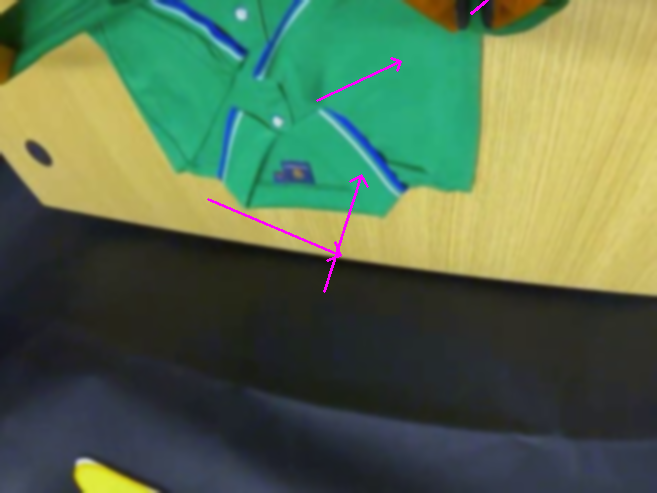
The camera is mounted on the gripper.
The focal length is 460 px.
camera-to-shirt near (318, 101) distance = 288 mm
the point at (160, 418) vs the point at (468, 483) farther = the point at (160, 418)
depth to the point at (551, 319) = 404 mm
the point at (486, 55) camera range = 219 mm
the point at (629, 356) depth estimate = 359 mm
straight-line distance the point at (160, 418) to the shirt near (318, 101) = 375 mm
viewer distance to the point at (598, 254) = 349 mm
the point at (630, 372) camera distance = 349 mm
